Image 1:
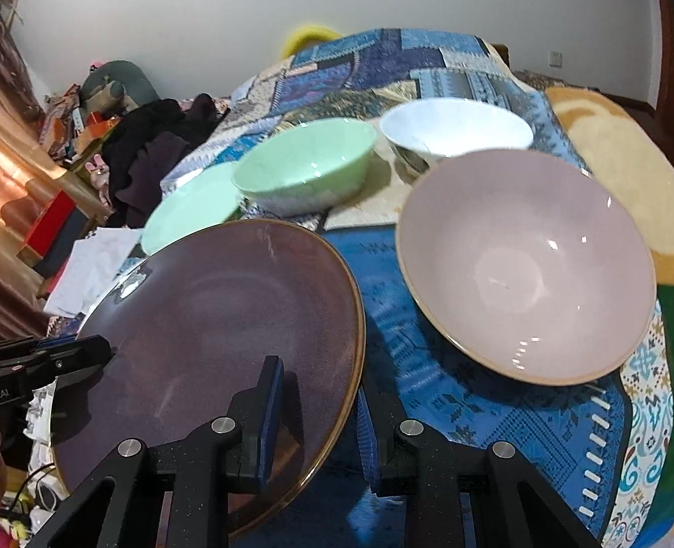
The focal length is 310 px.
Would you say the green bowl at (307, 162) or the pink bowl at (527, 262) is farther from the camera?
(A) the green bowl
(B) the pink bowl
(A)
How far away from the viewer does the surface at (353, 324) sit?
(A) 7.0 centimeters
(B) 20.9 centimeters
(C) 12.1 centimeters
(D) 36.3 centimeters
(C)
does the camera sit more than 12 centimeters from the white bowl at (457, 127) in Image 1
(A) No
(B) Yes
(B)
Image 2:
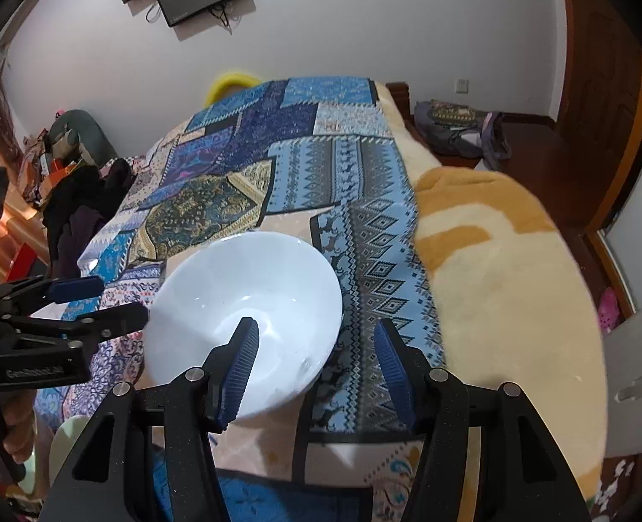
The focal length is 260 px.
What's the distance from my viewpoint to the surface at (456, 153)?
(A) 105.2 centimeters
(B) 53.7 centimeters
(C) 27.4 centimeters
(A)
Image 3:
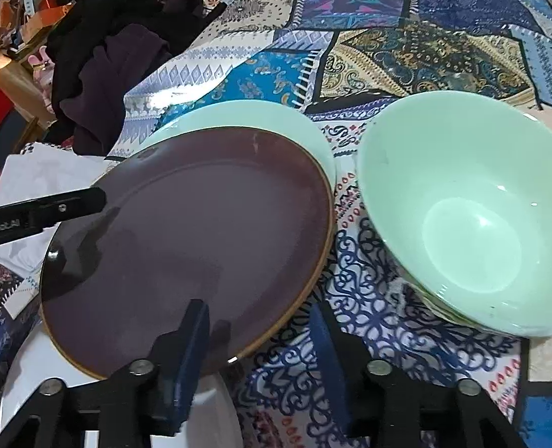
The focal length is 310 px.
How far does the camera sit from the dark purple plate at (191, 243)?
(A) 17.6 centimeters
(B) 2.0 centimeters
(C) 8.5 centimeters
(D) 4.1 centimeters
(A)
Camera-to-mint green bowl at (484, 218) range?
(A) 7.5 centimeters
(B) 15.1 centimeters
(B)
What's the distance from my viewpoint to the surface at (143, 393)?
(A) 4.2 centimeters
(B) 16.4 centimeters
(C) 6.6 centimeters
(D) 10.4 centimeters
(C)
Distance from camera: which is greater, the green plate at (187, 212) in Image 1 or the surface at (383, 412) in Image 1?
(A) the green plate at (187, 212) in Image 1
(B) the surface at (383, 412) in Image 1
(A)
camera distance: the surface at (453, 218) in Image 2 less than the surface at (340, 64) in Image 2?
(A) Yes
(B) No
(A)
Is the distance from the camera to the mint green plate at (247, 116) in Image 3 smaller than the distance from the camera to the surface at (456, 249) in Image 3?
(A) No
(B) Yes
(A)
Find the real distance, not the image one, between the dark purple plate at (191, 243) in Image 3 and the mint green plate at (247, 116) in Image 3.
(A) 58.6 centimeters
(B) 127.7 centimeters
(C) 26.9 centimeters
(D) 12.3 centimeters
(D)
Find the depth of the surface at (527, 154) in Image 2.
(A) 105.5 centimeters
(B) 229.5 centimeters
(A)
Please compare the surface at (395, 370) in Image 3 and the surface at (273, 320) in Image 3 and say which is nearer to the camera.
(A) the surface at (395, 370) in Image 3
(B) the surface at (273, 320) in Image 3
(A)
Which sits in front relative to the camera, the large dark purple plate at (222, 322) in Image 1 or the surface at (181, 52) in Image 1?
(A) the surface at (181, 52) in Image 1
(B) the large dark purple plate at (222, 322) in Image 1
(B)
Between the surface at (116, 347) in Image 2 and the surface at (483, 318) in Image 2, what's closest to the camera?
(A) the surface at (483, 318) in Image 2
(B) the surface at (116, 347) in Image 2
(A)
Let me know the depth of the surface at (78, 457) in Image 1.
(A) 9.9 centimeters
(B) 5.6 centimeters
(A)
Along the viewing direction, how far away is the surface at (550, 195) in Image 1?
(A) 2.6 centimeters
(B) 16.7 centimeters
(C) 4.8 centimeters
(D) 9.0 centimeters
(B)
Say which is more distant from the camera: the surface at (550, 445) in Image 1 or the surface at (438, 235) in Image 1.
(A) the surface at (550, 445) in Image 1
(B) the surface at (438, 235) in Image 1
(B)
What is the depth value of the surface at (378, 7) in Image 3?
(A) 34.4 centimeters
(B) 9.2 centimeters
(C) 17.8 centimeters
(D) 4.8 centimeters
(A)
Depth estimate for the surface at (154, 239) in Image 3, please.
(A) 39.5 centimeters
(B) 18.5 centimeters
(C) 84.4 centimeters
(B)
